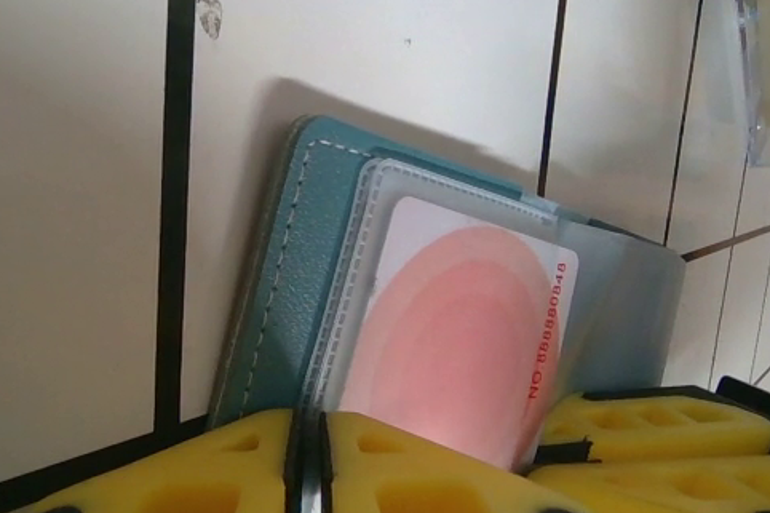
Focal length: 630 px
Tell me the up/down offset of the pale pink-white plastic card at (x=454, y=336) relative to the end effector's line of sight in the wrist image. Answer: 0.4 centimeters up
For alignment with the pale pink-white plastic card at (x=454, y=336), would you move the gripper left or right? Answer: right
